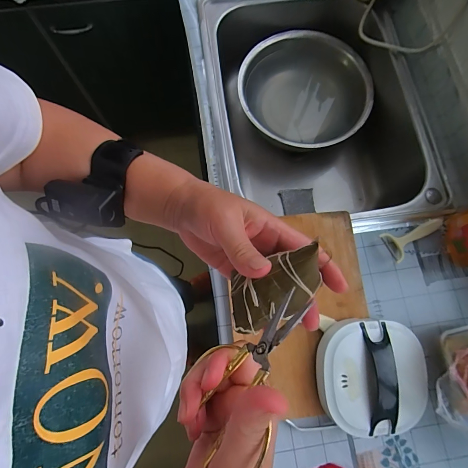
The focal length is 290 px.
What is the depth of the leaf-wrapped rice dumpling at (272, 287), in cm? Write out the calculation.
Edges: (231, 313), (321, 273)
Actual size ≈ 7.6 cm
Size in the image = √((321 - 231)² + (313 - 273)²) = 98 px
Distance from the camera = focal length · actual size / size in the image = 290 · 7.6 / 98 = 22.5 cm
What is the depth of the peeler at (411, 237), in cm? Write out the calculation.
Edges: (389, 252), (442, 218)
Actual size ≈ 12.0 cm
Size in the image = √((442 - 389)² + (252 - 218)²) = 63 px
Distance from the camera = focal length · actual size / size in the image = 290 · 12.0 / 63 = 55.2 cm
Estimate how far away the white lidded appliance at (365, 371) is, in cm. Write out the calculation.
Edges: (372, 320), (372, 437)
Actual size ≈ 19.1 cm
Size in the image = 437 - 320 = 117 px
Distance from the camera = focal length · actual size / size in the image = 290 · 19.1 / 117 = 47.3 cm
